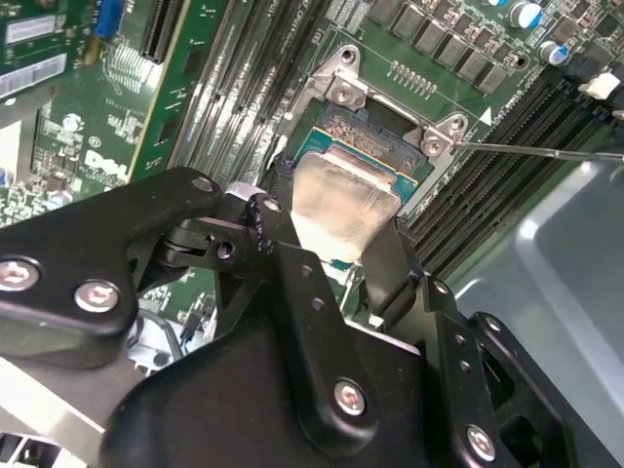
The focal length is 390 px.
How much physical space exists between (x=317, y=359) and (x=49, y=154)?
178 millimetres

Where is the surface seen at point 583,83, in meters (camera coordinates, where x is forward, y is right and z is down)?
(0.141, 0.101, -0.055)

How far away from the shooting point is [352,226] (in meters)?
0.153

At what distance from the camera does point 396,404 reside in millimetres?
75

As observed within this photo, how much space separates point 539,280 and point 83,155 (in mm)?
220

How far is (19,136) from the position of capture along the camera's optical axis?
0.167 meters

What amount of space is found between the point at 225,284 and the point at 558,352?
0.136m

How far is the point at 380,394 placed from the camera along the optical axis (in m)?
0.075

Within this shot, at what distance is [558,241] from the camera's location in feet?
0.581

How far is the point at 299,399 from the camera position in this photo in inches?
2.47

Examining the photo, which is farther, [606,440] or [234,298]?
[606,440]

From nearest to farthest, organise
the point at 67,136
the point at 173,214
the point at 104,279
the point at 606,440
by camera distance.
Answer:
1. the point at 104,279
2. the point at 173,214
3. the point at 606,440
4. the point at 67,136

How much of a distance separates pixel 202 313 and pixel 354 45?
17.6 centimetres

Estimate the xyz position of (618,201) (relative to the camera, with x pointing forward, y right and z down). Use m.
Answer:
(0.160, 0.129, -0.013)

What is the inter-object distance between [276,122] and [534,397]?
0.442 feet

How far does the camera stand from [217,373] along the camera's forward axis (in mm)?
62

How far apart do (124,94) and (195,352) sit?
139mm

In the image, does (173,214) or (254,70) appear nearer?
(173,214)

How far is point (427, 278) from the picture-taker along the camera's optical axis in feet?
0.405

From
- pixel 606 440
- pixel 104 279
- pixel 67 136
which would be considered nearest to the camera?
pixel 104 279

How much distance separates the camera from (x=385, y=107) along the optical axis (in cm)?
16.2

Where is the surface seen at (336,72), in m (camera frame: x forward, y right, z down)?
(0.153, 0.011, -0.063)
